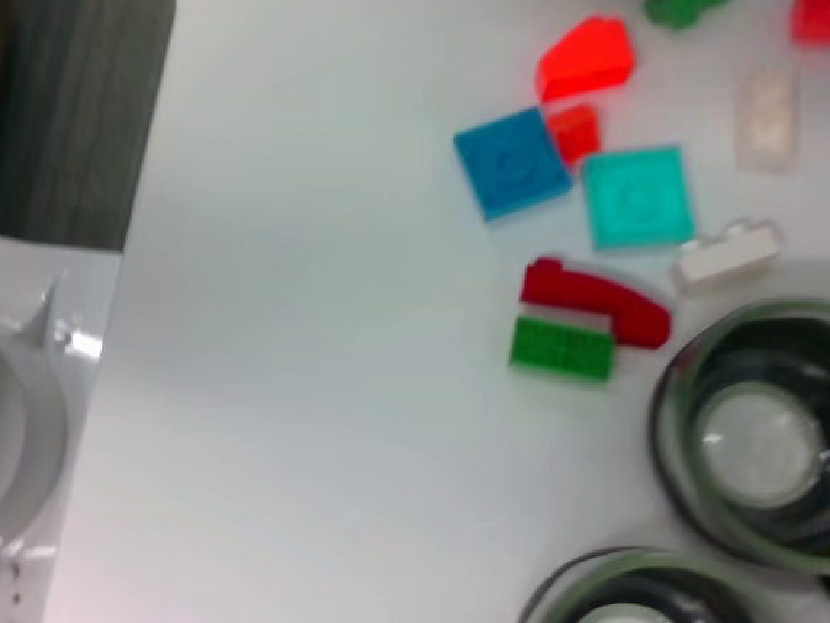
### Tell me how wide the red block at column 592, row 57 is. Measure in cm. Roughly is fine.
2 cm

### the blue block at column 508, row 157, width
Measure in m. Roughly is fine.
0.03 m

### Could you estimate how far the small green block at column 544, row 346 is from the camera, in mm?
290 mm

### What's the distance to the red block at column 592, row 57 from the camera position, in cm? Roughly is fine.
31 cm

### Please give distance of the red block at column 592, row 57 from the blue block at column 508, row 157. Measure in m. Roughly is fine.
0.05 m

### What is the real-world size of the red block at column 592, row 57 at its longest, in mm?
33 mm

